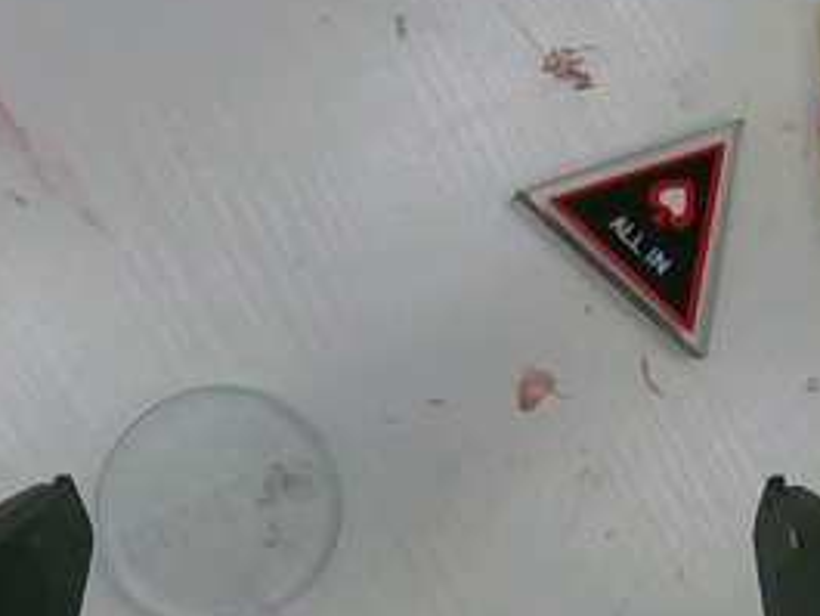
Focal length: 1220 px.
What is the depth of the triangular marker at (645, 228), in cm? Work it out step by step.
Actual size ~ 5.6 cm
Endpoints: (525, 210), (718, 239)
Size in the image = sqrt((718 - 525)**2 + (239 - 210)**2) = 195 px
Distance from the camera = focal length * actual size / size in the image = 1220 * 5.6 / 195 = 35.0 cm
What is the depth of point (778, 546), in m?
0.142
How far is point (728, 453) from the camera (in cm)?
35.1
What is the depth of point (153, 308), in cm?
31.6
